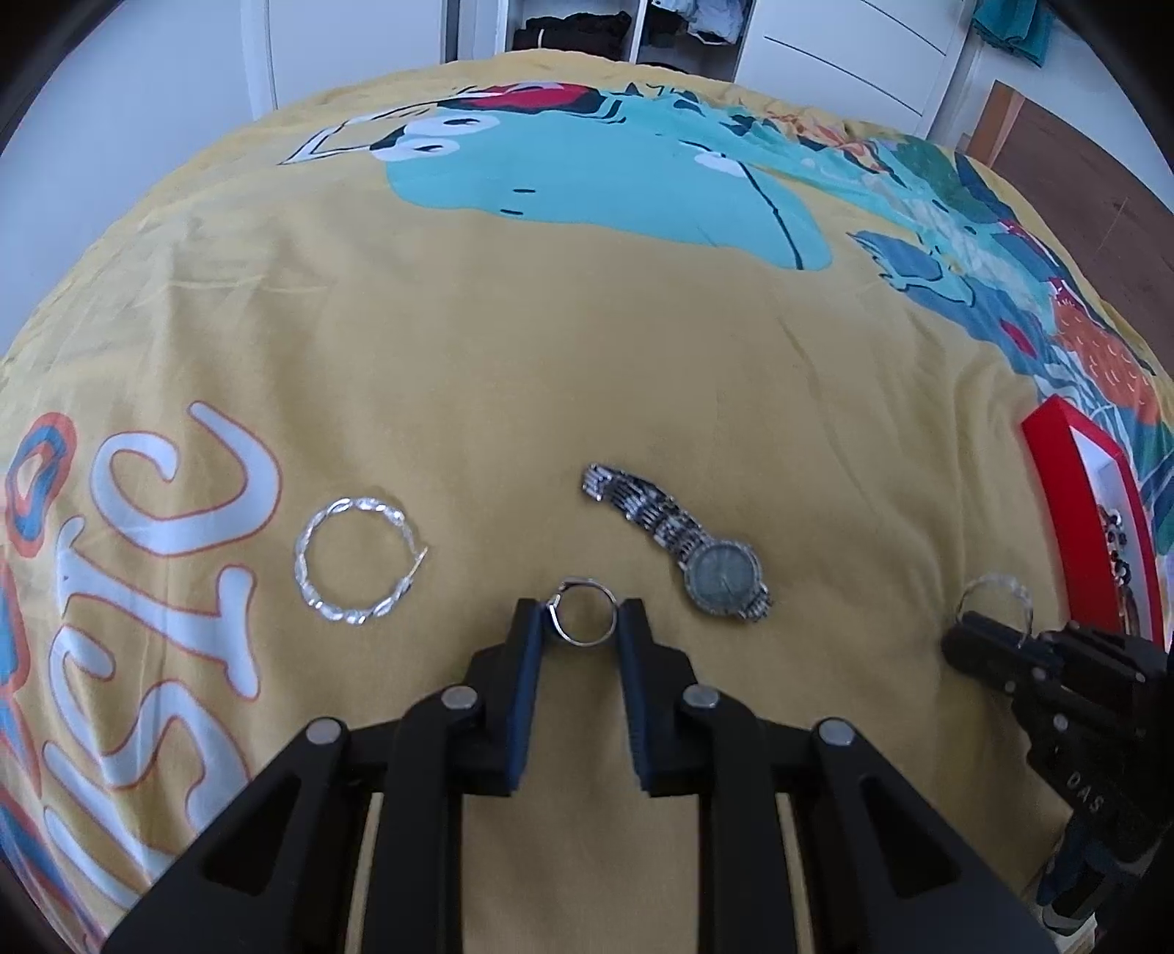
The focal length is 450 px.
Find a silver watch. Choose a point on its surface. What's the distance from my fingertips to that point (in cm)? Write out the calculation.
Where the fingertips would meet: at (581, 612), depth ≈ 13.1 cm
Silver watch: at (723, 571), depth ≈ 12.8 cm
Ahead = object depth − fingertip depth = 12.8 − 13.1 = -0.3 cm
Right of the fingertips ≈ 4.2 cm
Down from the fingertips ≈ -1.2 cm
Total distance = √(ahead² + right² + down²) = √((-0.3)² + 4.2² + (-1.2)²) = 4.4 cm
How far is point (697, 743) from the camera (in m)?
0.070
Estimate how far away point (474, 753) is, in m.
0.067
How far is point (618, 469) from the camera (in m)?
0.140
